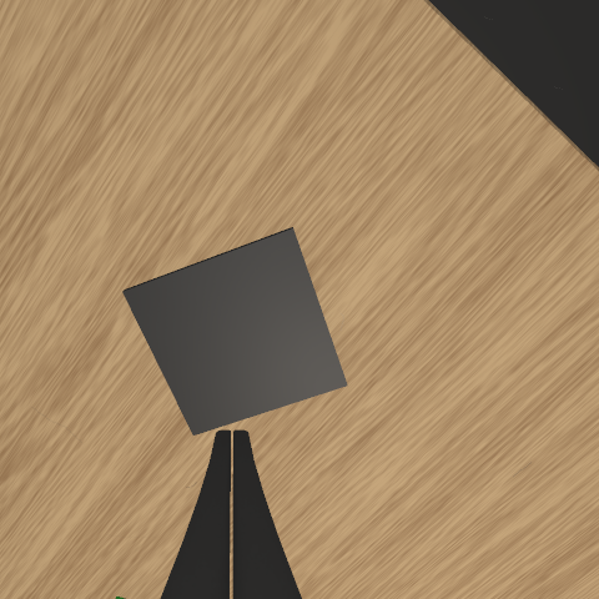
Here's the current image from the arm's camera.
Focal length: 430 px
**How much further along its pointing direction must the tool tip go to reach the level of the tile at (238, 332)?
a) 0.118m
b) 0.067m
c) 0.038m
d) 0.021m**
b

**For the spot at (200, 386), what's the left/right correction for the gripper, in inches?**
Left 0.6in

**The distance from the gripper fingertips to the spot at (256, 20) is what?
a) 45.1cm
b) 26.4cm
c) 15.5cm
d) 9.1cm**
c

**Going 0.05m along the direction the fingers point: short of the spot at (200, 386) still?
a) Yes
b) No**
a

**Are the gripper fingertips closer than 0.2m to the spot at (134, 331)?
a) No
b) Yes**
b

